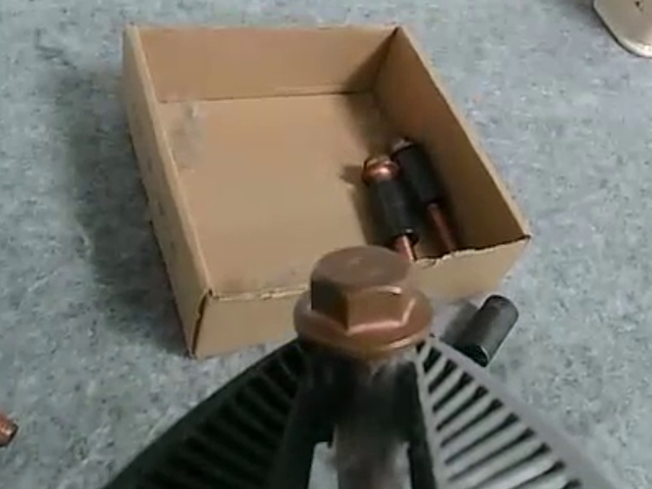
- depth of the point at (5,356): 30.0 cm.
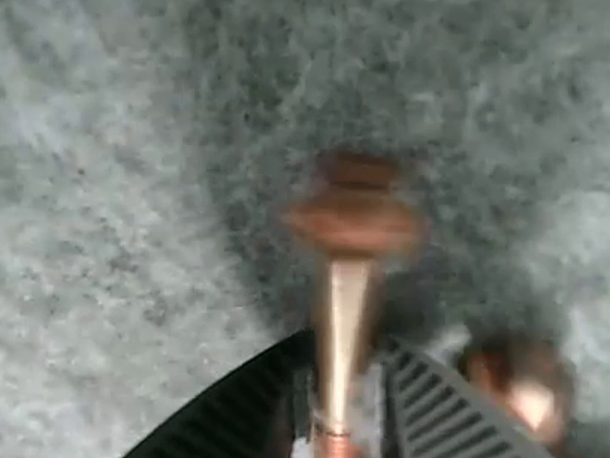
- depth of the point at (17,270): 11.7 cm.
